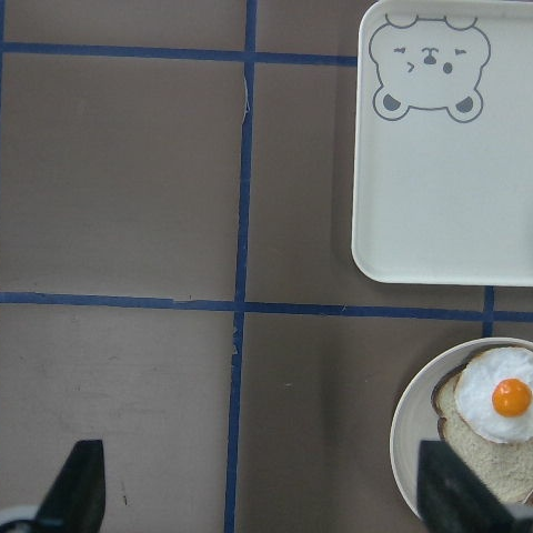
Which side of the plate at column 415, row 416 do I nudge, left or right, so it ends up farther from the middle of the image?
a: right b: left
-> b: left
To slide the bread at column 511, row 469 away from the centre of the photo, which side of it should you push on, left or right?
a: left b: right
-> a: left
Should someone behind the camera, looking the same way, grab the plate at column 415, row 416 with their left or right hand if they want to reach across their body?
a: left b: right
-> a: left
